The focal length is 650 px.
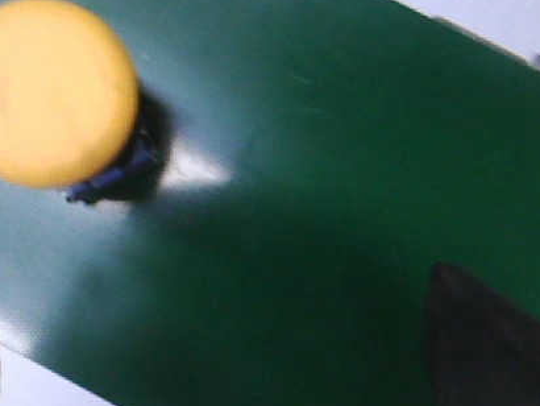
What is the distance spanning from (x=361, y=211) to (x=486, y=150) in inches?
1.71

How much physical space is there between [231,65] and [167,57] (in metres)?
0.020

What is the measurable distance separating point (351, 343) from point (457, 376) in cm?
9.5

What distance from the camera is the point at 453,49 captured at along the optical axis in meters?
0.207

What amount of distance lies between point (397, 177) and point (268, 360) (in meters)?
0.068

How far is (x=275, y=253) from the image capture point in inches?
7.90

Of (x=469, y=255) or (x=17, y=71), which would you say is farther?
(x=469, y=255)

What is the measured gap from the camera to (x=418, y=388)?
20.6 centimetres

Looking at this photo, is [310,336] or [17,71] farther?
[310,336]

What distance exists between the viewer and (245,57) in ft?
0.654

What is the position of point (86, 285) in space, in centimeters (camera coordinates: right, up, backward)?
(-5.5, -2.5, -19.3)

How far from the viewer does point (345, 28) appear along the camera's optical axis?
20.3 centimetres

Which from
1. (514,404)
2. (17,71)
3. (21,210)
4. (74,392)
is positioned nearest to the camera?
(514,404)

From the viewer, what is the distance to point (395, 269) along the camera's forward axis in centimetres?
20.5

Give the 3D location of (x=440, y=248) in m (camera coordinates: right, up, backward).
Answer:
(0.052, -0.013, -0.207)

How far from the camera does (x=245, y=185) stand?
0.654ft

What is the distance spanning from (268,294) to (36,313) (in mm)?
69

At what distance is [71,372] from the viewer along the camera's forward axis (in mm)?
193

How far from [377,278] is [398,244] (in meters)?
0.012

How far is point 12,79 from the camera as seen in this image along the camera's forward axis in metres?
0.116

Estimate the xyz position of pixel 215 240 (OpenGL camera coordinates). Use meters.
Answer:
(-0.017, -0.011, -0.198)

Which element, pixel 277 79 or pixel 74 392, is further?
pixel 74 392

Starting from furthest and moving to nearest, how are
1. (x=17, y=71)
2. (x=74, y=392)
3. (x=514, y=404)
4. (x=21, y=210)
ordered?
(x=74, y=392) > (x=21, y=210) > (x=17, y=71) > (x=514, y=404)
